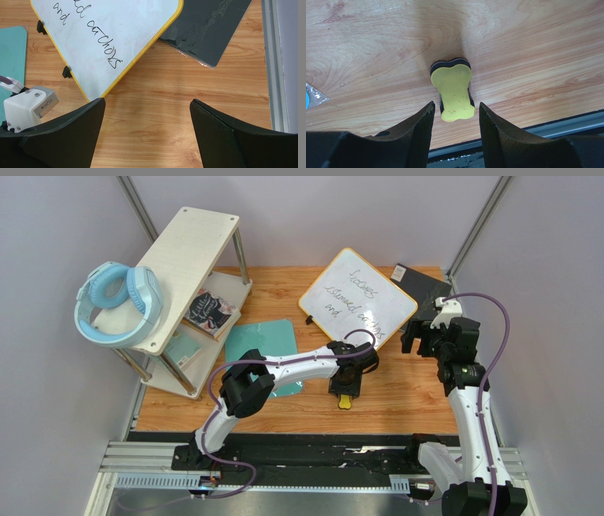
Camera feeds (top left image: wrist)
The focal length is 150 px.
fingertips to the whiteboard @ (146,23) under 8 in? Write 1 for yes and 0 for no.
1

